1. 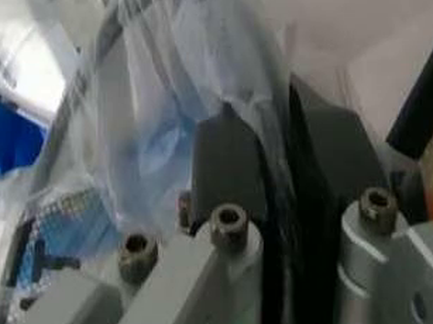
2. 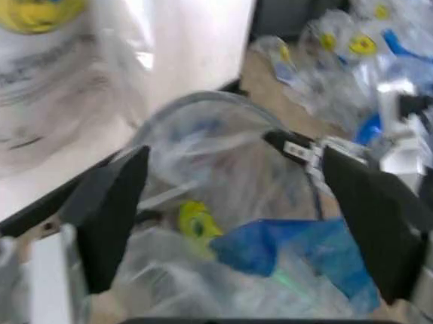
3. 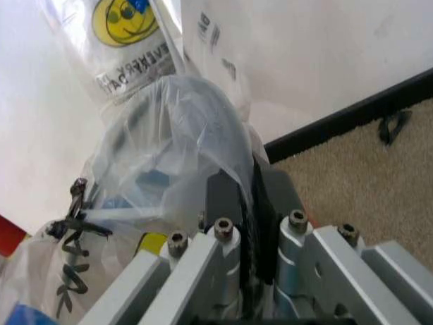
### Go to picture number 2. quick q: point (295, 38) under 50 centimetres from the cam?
Nope

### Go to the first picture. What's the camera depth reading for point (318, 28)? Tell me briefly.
Point (318, 28) sits about 43.3 centimetres away.

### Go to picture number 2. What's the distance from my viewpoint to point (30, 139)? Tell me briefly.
About 34.8 centimetres from the camera.

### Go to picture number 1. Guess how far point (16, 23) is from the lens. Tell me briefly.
About 29.8 centimetres.

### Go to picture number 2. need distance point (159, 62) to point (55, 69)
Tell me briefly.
It comes to 24.2 centimetres.

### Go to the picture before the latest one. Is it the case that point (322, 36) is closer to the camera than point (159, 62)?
Nope

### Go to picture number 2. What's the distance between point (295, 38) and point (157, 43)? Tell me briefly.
Around 73.9 centimetres, point to point.

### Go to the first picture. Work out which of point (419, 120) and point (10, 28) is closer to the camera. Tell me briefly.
Point (10, 28) sits closer.

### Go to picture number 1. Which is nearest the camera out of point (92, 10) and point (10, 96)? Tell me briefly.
point (10, 96)

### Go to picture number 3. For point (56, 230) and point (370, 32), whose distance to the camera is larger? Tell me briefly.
Point (370, 32) sits farther back.

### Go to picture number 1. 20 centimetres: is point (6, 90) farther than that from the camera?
Yep

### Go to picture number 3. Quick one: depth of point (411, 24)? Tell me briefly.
Maybe 38.8 centimetres.

